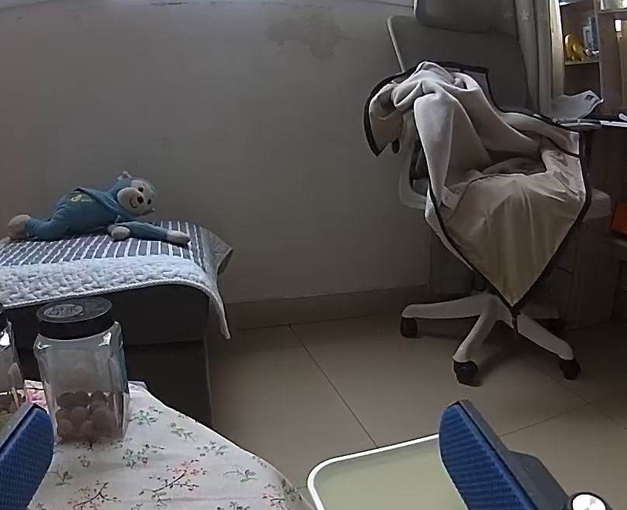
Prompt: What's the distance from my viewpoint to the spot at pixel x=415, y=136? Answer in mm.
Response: The spot at pixel x=415, y=136 sits about 1294 millimeters away.

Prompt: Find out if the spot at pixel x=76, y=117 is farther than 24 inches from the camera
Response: yes

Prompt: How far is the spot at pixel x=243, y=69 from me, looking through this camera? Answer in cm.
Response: Maybe 132.5 centimeters.

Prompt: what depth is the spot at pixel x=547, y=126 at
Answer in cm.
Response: Close to 116.8 centimeters.

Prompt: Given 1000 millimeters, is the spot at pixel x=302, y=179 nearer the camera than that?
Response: no

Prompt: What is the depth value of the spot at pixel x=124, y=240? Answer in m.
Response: 0.947 meters or so.

